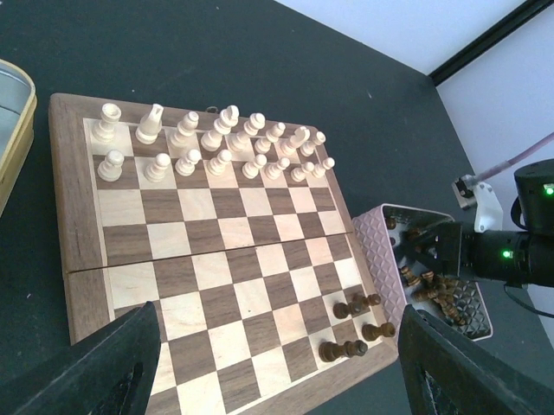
* **camera proximity the board located at (208, 233) vs the spot at (127, 401):** the spot at (127, 401)
* **the spot at (348, 100) depth value:** 55.6 centimeters
* **the board located at (208, 233)–the spot at (72, 60) distance:** 20.1 centimeters
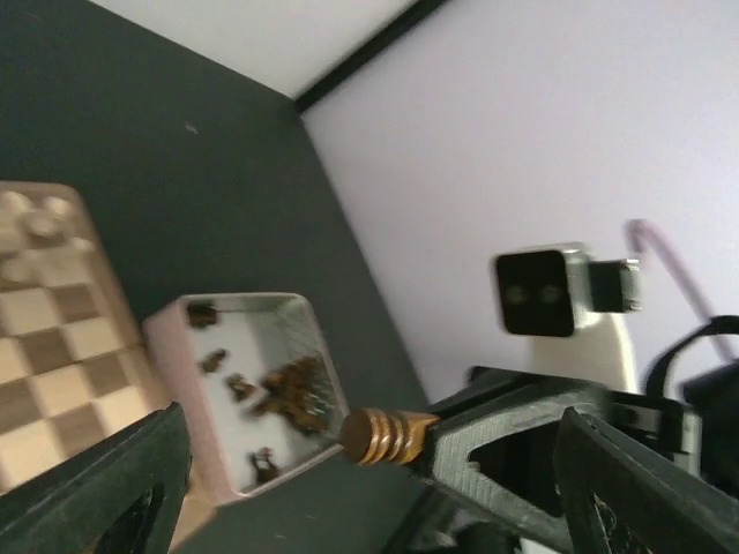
* **camera proximity the silver tin located at (237, 302) vs the spot at (50, 354):** the spot at (50, 354)
* **the spot at (407, 113) depth value:** 81.7 centimeters
* **the silver tin located at (237, 302)–the spot at (51, 203) distance:** 18.5 centimeters
